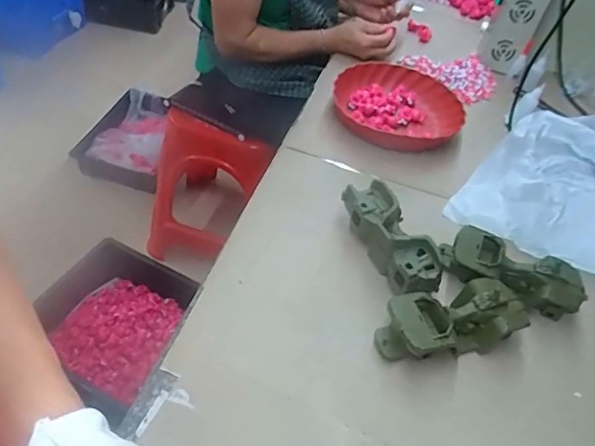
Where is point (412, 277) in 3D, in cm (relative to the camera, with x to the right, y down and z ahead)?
(14.4, 6.9, 63.6)

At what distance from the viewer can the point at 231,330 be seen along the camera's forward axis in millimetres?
612

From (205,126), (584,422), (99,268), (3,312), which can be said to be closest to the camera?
(3,312)

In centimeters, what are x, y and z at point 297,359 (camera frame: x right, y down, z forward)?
(0.0, 16.2, 60.3)

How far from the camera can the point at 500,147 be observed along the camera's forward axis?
2.763ft

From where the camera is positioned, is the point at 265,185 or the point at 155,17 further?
the point at 155,17

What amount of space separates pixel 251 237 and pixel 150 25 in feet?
6.704

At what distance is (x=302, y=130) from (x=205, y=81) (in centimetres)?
40.7

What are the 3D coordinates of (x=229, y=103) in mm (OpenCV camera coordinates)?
(-156, -274, 1170)

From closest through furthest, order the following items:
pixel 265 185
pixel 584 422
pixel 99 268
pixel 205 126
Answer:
pixel 584 422, pixel 265 185, pixel 205 126, pixel 99 268

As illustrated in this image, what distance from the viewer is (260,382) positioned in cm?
57.5

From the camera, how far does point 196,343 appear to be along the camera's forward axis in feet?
1.932

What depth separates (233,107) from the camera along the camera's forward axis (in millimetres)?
1169

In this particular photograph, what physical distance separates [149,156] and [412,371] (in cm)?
137.4

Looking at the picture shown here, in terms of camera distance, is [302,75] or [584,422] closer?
[584,422]

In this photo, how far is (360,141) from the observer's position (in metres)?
0.896

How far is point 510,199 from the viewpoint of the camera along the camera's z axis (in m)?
0.805

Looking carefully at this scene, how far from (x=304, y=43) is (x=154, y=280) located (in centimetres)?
72.4

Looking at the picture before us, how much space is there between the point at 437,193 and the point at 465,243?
155mm

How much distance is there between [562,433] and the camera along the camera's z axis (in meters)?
0.566

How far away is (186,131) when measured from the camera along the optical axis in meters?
1.244

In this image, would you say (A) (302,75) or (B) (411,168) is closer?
(B) (411,168)

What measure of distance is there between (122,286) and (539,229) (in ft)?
3.448
